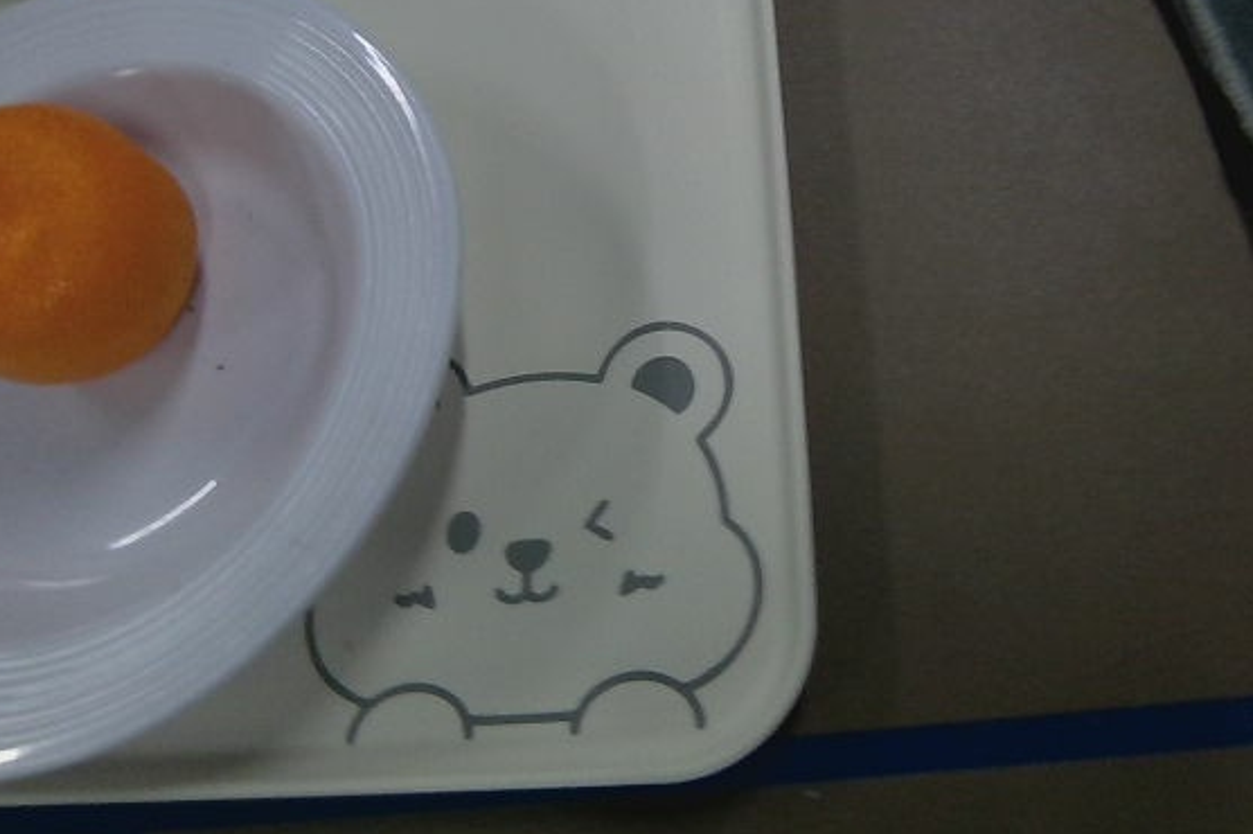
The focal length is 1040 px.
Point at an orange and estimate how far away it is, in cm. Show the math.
Location: (82, 240)
Edge pixels: (81, 113), (81, 379)
Size in the image = 379 - 113 = 266 px
Physical size ~ 6.8 cm
Depth = focal length * physical size / size in the image = 1040 * 6.8 / 266 = 26.6 cm
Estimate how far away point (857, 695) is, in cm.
22.6
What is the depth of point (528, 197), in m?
0.284
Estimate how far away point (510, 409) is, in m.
0.265
